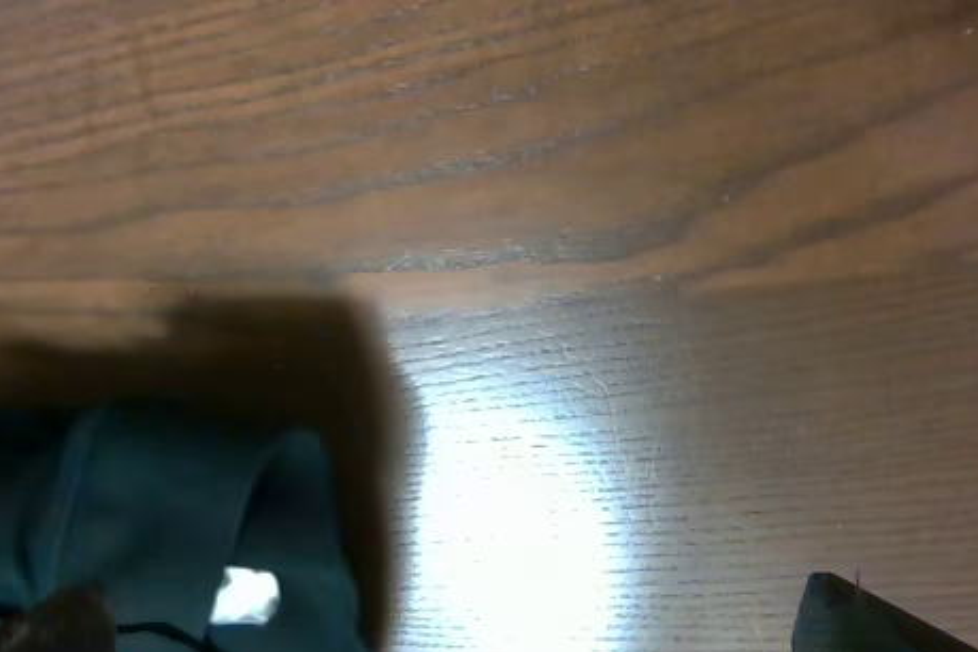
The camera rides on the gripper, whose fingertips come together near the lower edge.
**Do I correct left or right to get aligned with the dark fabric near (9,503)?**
left

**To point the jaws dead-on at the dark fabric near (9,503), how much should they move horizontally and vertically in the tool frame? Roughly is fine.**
left by 15 centimetres, then down by 6 centimetres

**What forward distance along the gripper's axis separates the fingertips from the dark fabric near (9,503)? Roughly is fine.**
12 centimetres

